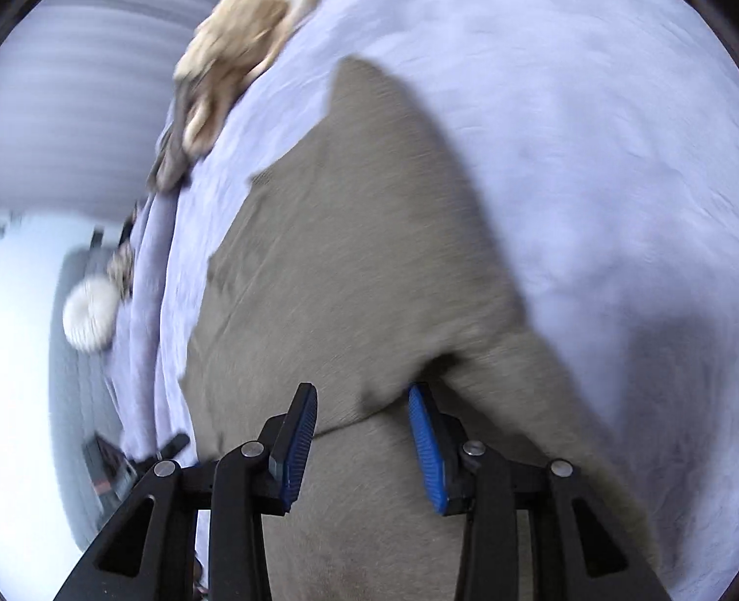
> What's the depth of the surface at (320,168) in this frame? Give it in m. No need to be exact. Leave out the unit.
0.18
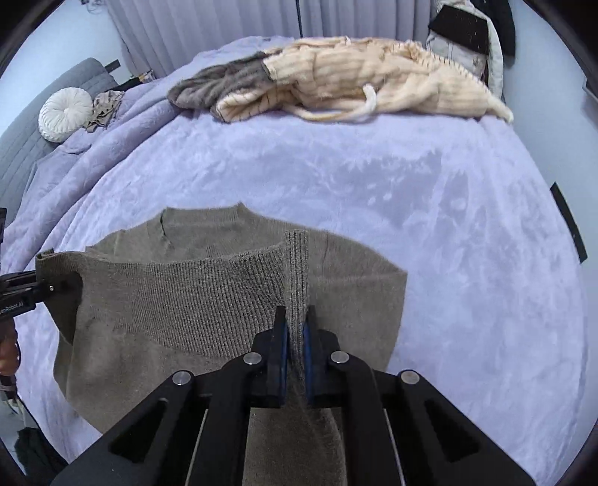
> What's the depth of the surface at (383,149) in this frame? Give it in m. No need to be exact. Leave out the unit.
0.31
